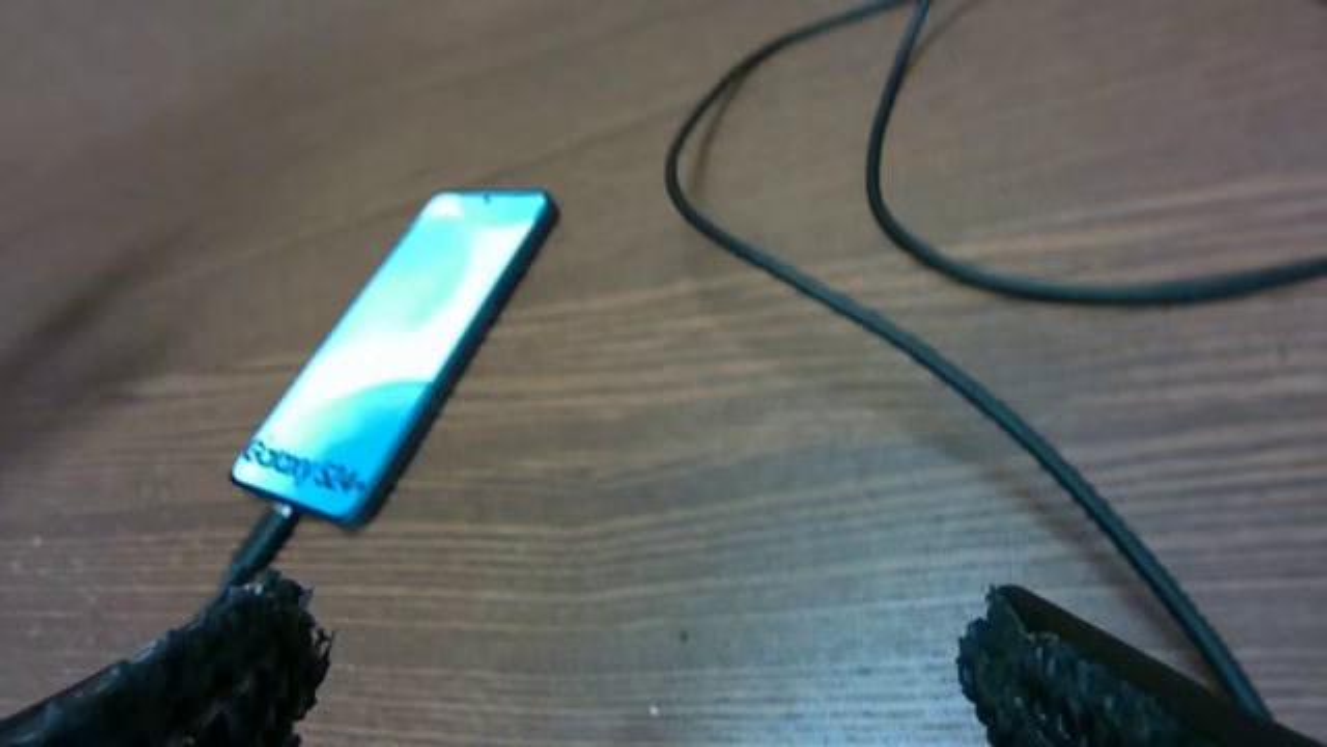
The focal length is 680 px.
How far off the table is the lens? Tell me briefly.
It's 16.9 cm up.

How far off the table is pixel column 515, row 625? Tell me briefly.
Its height is 0.0 cm.

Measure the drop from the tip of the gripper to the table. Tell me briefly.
I'd estimate 7.8 cm.

